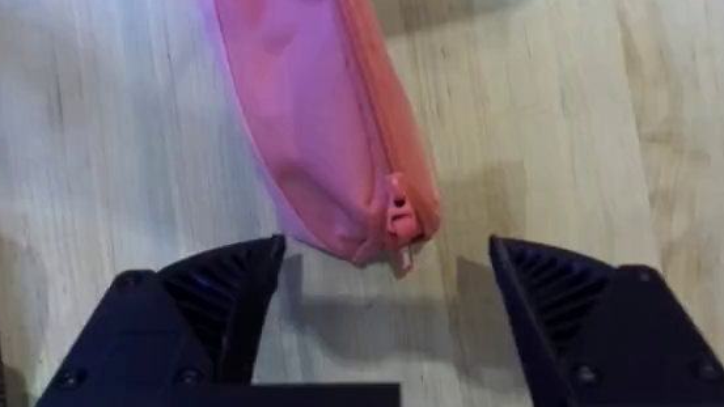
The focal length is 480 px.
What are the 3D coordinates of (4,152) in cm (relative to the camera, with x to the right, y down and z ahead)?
(-19.6, -2.8, 27.1)

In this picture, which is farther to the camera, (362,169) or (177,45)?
(177,45)

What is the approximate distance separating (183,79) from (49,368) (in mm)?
175

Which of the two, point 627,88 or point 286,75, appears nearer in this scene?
point 286,75

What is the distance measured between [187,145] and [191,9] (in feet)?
0.261

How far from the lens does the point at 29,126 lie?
0.273 meters

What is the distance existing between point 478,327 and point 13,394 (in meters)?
0.257

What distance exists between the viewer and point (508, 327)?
27.9cm

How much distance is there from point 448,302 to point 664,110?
0.601 feet

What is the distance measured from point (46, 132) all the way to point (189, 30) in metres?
0.097

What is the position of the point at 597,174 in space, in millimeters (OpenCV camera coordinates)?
(145, -18, 289)

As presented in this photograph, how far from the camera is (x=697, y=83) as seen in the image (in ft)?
0.973

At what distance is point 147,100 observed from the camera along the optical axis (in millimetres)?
277

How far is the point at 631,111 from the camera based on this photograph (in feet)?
0.960

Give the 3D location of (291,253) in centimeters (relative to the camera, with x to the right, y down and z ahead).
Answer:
(-4.0, 2.9, 27.6)

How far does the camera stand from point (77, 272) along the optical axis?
269mm

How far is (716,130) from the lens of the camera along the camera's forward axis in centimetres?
29.5

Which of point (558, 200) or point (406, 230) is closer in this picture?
point (406, 230)

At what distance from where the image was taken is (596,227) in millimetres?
286

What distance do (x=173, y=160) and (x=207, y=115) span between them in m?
0.032

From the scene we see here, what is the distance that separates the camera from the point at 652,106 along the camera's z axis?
11.56 inches
